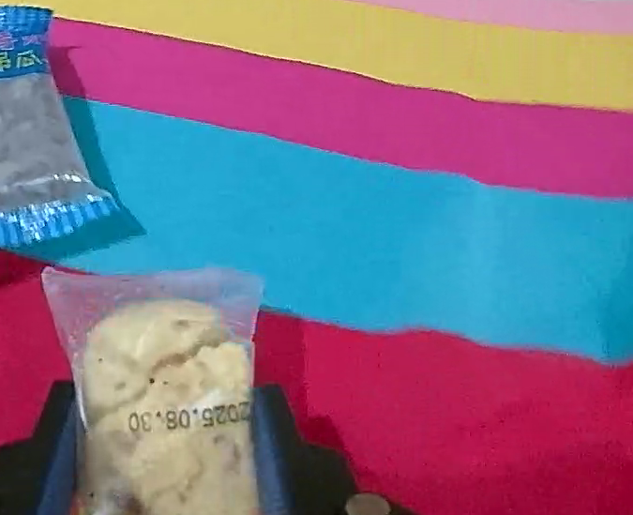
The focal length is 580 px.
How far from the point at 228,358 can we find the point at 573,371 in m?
0.115

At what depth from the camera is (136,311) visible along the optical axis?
0.374 feet

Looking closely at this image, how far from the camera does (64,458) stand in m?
0.090

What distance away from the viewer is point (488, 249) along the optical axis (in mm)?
184

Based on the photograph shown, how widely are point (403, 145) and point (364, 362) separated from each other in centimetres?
8.3

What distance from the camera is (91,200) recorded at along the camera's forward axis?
14.4 centimetres

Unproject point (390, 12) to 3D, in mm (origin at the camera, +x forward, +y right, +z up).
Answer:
(238, 37, 105)

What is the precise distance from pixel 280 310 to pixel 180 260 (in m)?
0.030

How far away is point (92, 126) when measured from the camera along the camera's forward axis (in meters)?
0.169

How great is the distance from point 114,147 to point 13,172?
0.037 metres

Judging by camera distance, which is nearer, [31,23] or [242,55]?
[31,23]

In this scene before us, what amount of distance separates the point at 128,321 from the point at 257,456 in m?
0.037

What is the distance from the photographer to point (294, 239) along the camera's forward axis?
16.8 centimetres

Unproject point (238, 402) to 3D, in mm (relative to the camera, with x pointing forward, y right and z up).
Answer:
(113, -15, -29)

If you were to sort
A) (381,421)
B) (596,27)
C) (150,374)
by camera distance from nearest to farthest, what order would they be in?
(150,374) → (381,421) → (596,27)

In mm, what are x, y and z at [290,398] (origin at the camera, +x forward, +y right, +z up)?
(143, -6, -35)

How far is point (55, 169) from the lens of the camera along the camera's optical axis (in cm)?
14.3

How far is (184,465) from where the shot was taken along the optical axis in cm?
10.5

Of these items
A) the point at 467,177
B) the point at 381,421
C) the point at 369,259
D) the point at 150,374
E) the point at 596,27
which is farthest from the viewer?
the point at 596,27

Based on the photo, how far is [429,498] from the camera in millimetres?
141

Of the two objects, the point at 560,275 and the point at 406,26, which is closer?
the point at 560,275

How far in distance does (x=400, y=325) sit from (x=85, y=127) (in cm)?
11.3

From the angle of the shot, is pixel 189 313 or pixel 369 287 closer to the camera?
pixel 189 313
